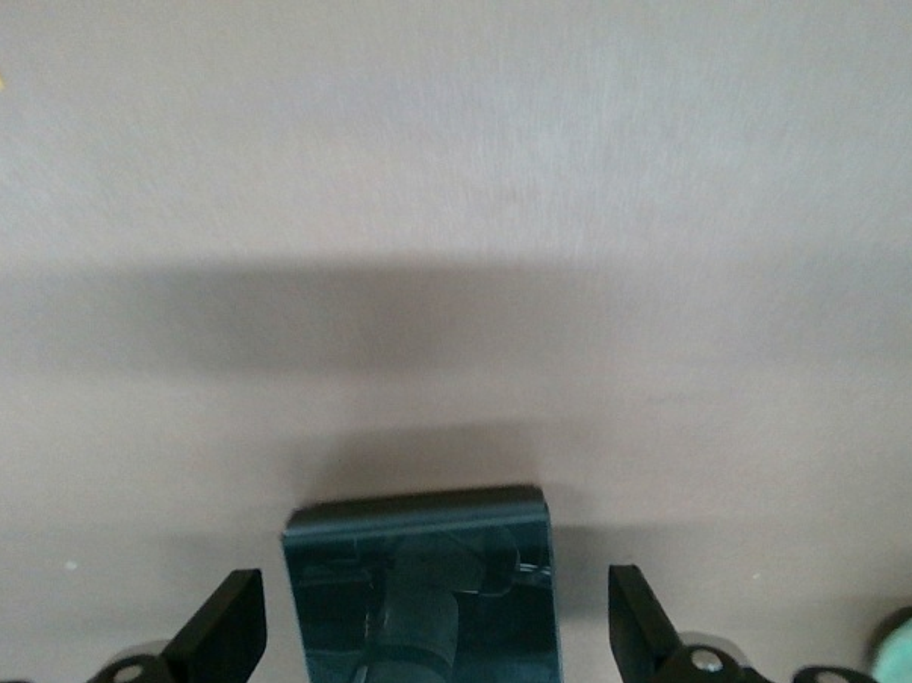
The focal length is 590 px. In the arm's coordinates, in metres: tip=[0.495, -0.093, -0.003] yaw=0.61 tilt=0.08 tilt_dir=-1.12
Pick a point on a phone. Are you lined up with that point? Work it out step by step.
Phone: at (427, 620)
Where the gripper would land: (436, 577)
Error right in the image ≈ -0.001 m
Error up in the image ≈ -0.004 m
Image right, in the arm's axes = (cos(yaw), sin(yaw)) = (cos(0.61), sin(0.61)) = (0.820, 0.573)
Image up, in the arm's axes = (-sin(yaw), cos(yaw)) = (-0.573, 0.820)
Move = error right * image right + error up * image up = -0.001 * (0.820, 0.573) + (-0.004) * (-0.573, 0.820) = (0.001, -0.004) m
New position = tip + move = (0.495, -0.093) + (0.001, -0.004) = (0.496, -0.097) m
Distance to move = sqrt(0.001^2 + (-0.004)^2) = 0.004 m
Lined up (within 0.02 m)? 0.004 < 0.02, so yes
